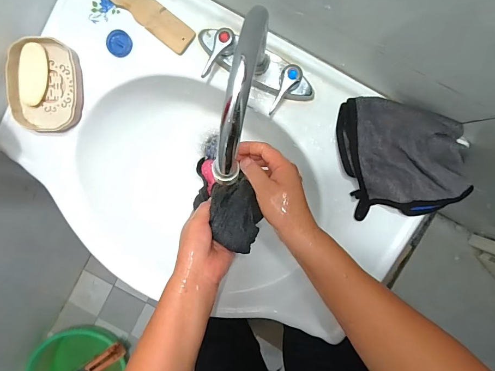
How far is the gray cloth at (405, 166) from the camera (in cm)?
42.2
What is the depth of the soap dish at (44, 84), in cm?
45.7
